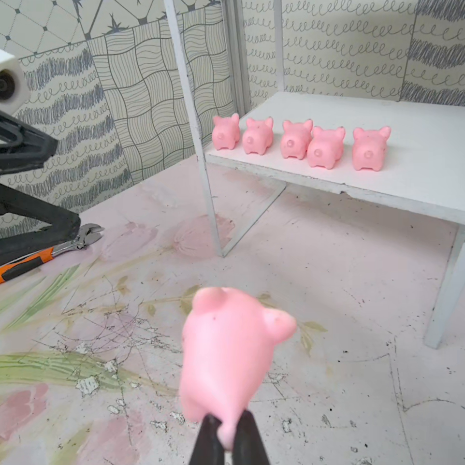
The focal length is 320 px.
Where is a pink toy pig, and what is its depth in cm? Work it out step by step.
Pixel: (232, 331)
Opposite edges: (182, 341), (260, 383)
Apparent span = sqrt((260 - 182)^2 + (383 - 341)^2) = 89 px
Real span: about 2.6 cm
Depth = focal length * real span / apparent span = 320 * 2.6 / 89 = 9.3 cm
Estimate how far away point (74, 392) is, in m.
0.372
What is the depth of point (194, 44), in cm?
70.7
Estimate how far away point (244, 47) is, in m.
0.757
